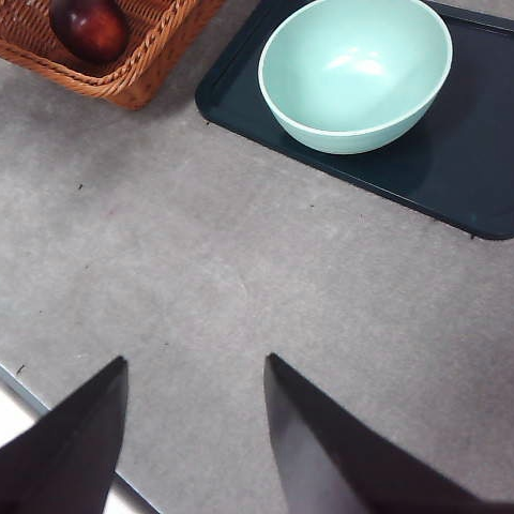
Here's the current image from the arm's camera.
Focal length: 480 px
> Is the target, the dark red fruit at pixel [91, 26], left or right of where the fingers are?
left
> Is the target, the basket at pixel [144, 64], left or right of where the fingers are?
left
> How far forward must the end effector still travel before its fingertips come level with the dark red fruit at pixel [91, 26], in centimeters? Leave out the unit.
35.2
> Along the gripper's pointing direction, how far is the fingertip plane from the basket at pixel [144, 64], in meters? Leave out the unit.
0.291
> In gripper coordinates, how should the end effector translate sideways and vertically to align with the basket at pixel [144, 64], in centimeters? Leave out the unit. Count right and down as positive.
[-3.8, -7.4]
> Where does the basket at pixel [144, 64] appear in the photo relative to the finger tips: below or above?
above
